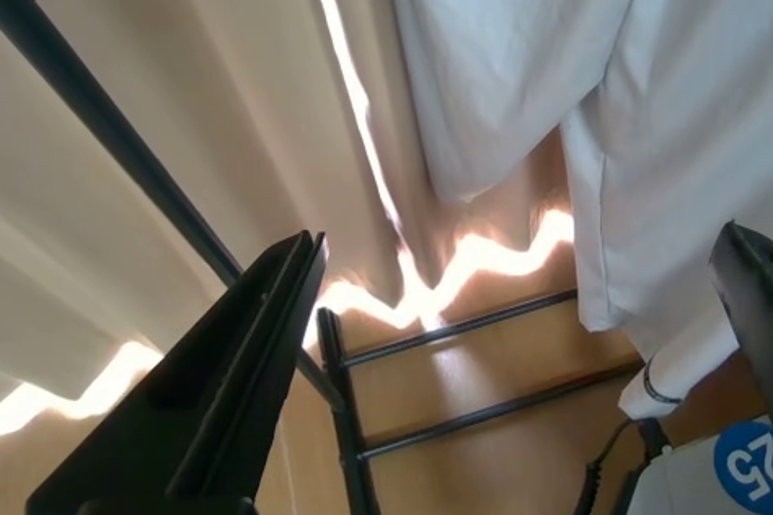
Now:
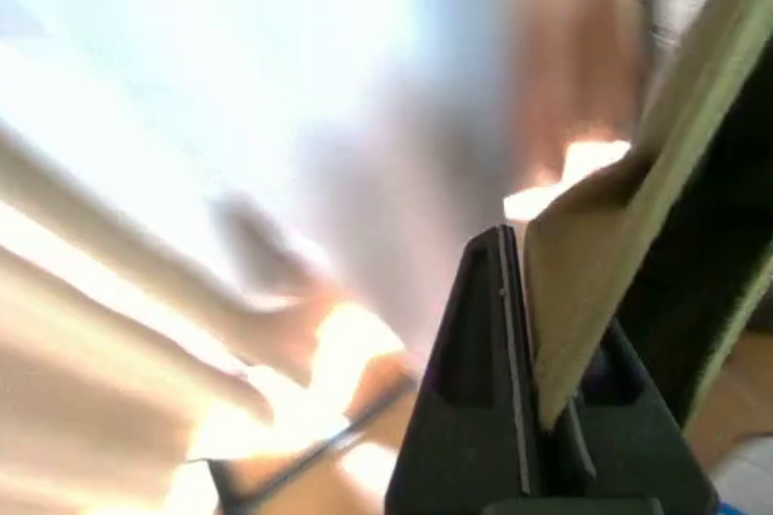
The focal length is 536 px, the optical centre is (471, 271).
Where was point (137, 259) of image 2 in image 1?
[401, 118]
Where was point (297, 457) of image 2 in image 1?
[400, 334]
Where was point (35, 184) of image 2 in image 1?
[383, 29]
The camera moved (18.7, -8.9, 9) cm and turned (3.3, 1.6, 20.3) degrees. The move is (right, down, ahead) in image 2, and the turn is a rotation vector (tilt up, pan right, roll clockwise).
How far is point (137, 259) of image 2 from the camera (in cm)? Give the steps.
Match in image 1: (401, 118)
Lens distortion: small
With the camera's turn undone = (401, 118) rotated by (-3.3, -1.6, -20.3) degrees = (344, 185)
Parallax in x = 344 - 137 = 207 px
Pixels from centre = 344 - 471 = -127 px
Depth = (focal length · move right - pixels from centre · move ahead) / parallax = (536 · 18.7 - (-127) · 9) / 207 = (10023.2 - (-1143)) / 207 = 11166.2 / 207 = 53.9 cm
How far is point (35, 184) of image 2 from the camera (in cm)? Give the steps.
Match in image 1: (383, 29)
Lens distortion: small
With the camera's turn undone = (383, 29) rotated by (-3.3, -1.6, -20.3) degrees = (298, 110)
Parallax in x = 298 - 35 = 263 px
Pixels from centre = 298 - 471 = -173 px
Depth = (focal length · move right - pixels from centre · move ahead) / parallax = (536 · 18.7 - (-173) · 9) / 263 = (10023.2 - (-1557)) / 263 = 11580.2 / 263 = 44.0 cm
